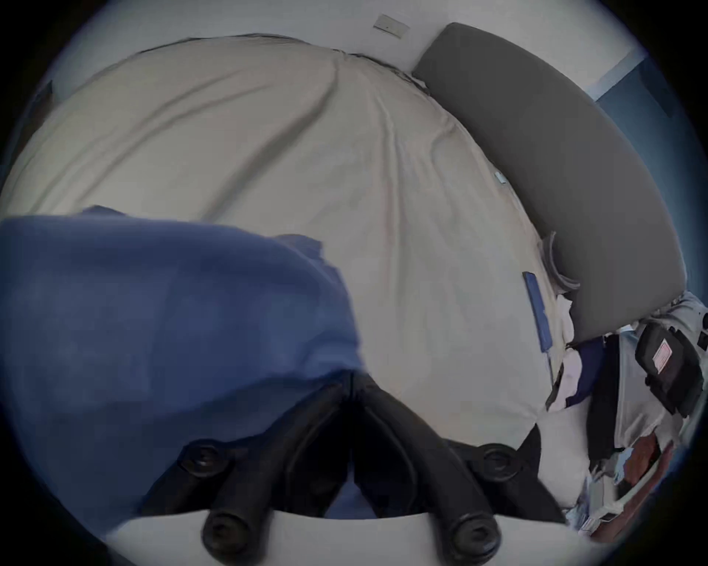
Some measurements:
Question: which is deeper the point at x=480, y=206 or the point at x=377, y=259
Answer: point at x=480, y=206

Question: which is deeper the point at x=496, y=213 or the point at x=500, y=274
Answer: point at x=496, y=213

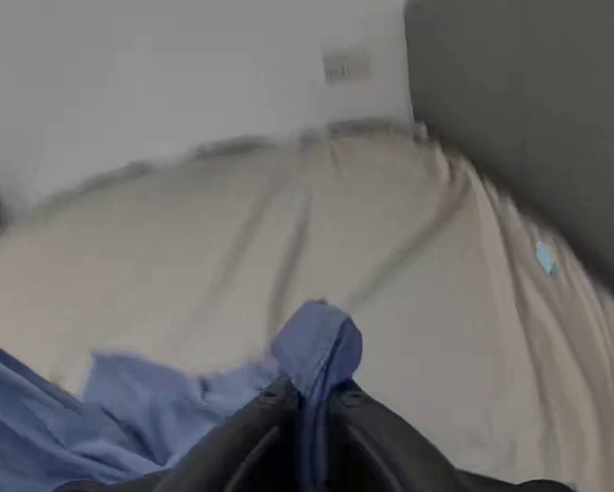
Question: which is deeper the point at x=441, y=123 or the point at x=365, y=73
Answer: point at x=365, y=73

Question: which is deeper the point at x=116, y=367 or the point at x=155, y=113
Answer: point at x=155, y=113

